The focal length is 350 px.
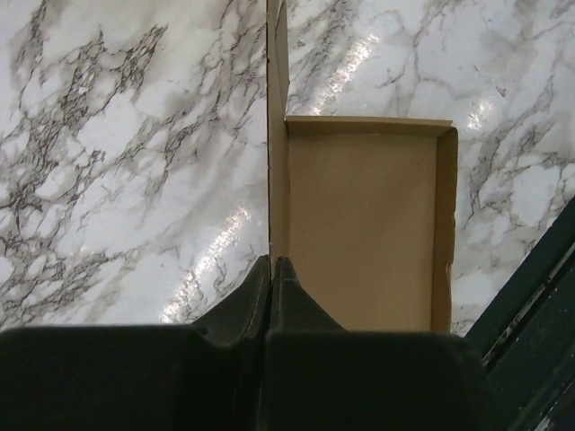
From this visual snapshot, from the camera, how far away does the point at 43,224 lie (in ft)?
0.996

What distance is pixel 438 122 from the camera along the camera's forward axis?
28.4cm

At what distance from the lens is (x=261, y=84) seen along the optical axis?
1.003 feet

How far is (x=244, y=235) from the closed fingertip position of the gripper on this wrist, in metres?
0.161

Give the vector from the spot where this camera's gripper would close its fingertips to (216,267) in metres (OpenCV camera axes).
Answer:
(-0.057, 0.022, 0.157)

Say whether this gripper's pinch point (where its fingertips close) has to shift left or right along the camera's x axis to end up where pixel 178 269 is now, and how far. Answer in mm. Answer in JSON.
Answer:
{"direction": "left", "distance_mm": 91}

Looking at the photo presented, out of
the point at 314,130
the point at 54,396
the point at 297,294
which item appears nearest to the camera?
the point at 54,396

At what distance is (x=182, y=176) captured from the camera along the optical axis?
305 mm

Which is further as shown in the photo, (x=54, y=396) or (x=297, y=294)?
(x=297, y=294)

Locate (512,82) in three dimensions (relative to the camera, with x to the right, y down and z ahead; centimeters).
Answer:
(19.8, -12.2, 30.9)

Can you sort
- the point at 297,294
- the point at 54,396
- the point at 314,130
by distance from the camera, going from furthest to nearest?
the point at 314,130 → the point at 297,294 → the point at 54,396

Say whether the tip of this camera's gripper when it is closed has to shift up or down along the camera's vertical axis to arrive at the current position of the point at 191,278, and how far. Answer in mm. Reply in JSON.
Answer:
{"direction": "down", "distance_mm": 33}

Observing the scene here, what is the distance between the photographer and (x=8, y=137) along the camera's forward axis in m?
0.303

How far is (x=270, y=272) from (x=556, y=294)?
1.032 ft

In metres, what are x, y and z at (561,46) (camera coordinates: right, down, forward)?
(0.240, -0.154, 0.309)

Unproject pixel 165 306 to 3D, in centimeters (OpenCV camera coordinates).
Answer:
(-10.8, 7.6, 30.6)

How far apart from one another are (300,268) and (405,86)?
0.184 meters

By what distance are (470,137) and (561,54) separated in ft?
0.363

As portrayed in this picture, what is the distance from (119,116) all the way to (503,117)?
33.7 cm

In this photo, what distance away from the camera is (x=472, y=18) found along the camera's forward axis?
1.009 feet

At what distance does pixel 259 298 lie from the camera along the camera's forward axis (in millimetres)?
96

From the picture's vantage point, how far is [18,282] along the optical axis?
30.4 centimetres

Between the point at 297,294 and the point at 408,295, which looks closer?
the point at 297,294

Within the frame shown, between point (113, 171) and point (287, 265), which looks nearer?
point (287, 265)

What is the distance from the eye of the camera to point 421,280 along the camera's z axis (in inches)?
12.09

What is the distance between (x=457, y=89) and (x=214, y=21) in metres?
0.222

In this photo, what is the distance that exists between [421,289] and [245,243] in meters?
0.159
